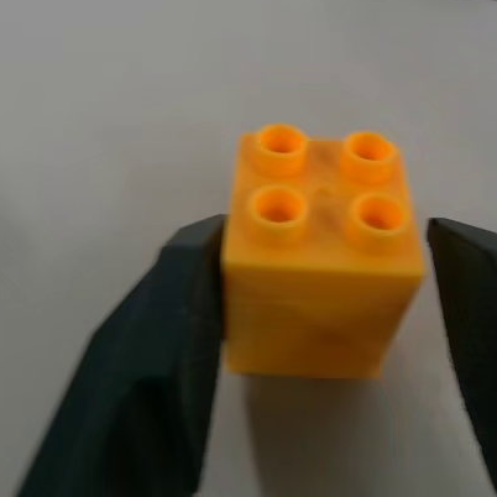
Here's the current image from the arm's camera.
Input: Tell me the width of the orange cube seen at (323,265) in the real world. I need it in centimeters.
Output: 3 centimeters.
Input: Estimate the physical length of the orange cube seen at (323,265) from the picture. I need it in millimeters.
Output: 46 millimeters.
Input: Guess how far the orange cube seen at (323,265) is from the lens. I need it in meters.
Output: 0.08 meters.
